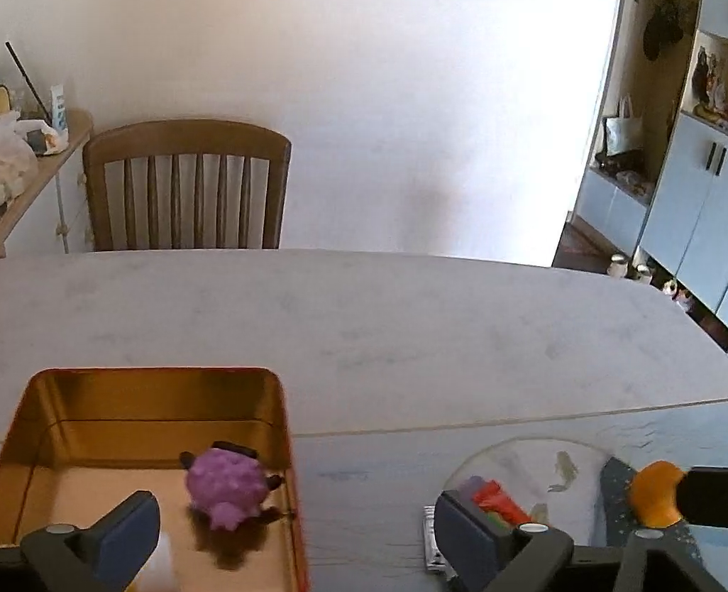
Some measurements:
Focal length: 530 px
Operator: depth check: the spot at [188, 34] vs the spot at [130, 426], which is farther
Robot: the spot at [188, 34]
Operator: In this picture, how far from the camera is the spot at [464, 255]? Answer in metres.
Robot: about 1.517 meters
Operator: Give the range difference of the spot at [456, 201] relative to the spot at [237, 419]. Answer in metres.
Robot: about 1.038 meters
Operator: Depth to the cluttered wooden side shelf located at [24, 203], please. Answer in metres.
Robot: about 0.664 meters
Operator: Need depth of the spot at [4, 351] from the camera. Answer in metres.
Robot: about 0.428 meters
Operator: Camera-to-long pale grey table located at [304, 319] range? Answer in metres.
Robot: about 0.542 meters
